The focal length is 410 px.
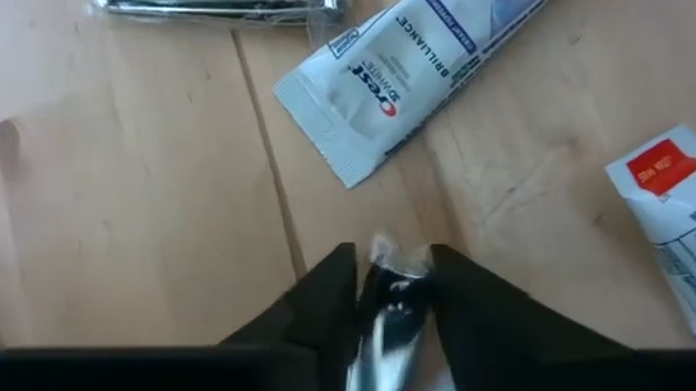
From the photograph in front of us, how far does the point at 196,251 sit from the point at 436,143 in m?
0.072

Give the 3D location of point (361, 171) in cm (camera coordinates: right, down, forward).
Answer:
(0.4, -0.6, 10.9)

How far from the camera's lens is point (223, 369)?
0.036 meters

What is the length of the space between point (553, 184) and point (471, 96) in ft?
0.100

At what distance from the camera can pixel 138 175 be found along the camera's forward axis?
12.0 centimetres

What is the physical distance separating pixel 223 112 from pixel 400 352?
79mm

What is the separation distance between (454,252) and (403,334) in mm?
23

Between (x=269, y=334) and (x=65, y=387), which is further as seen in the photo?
(x=269, y=334)

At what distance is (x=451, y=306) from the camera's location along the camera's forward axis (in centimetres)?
8.8

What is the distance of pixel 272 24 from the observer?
115 millimetres

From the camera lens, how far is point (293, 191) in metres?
0.112

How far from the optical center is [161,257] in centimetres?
11.7

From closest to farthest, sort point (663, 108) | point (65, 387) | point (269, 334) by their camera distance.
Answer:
point (65, 387) < point (269, 334) < point (663, 108)

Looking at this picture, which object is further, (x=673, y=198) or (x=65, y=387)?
(x=673, y=198)

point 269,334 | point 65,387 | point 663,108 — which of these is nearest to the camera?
point 65,387

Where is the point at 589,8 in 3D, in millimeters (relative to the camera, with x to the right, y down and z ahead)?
(62, -48, 103)

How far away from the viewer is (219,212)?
11.5 cm

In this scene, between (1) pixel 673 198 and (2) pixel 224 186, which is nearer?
(1) pixel 673 198

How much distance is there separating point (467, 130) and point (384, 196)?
0.090ft

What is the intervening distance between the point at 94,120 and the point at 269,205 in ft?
0.197

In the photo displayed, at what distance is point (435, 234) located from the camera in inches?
4.17

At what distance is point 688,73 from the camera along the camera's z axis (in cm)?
9.8

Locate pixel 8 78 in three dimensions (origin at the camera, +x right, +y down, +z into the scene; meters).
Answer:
(-0.105, -0.036, 0.128)
